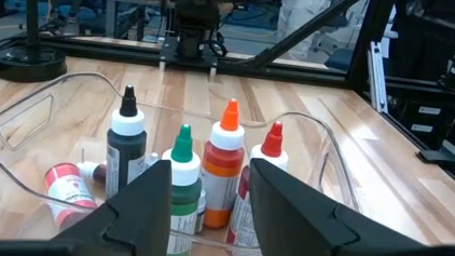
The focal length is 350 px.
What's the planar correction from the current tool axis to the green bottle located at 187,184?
0.7 cm left; 7.4 cm down
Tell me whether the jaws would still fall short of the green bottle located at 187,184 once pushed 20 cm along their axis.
no
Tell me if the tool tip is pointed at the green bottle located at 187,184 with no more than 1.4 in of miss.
no
